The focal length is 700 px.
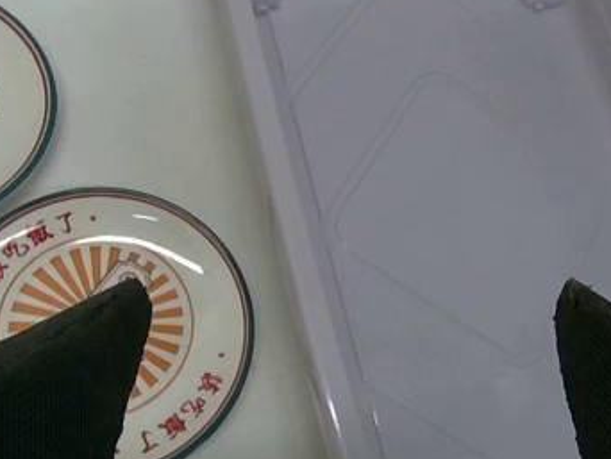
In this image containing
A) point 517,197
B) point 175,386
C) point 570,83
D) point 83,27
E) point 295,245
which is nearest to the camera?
point 295,245

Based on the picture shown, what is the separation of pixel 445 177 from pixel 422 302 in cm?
10.6

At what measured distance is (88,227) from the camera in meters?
0.46

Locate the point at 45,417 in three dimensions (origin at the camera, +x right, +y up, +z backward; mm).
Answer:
(-39, -29, -111)

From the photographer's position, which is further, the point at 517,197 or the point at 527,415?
the point at 517,197

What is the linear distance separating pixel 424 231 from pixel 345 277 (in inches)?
2.94

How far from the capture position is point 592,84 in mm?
624

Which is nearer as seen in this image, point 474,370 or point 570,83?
point 474,370

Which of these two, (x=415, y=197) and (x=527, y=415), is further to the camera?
(x=415, y=197)

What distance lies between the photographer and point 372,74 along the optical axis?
22.08 inches

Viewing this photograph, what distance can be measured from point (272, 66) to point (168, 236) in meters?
0.16

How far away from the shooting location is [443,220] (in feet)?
1.74

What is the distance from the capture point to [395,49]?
576 mm

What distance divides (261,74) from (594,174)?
13.12 inches

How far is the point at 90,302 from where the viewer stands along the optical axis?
0.14m

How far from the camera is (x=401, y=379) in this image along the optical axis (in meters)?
0.48

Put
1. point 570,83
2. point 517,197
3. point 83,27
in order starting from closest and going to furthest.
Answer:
point 83,27
point 517,197
point 570,83

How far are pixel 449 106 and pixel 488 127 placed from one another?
0.126 ft

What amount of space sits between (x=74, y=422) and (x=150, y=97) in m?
0.41

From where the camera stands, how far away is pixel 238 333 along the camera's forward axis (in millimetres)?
453

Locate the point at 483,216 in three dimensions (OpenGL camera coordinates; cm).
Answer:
(14.0, 1.0, -54.2)

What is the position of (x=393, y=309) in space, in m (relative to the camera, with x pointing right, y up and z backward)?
(0.063, -0.057, -0.495)

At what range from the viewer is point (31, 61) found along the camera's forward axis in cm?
48.2
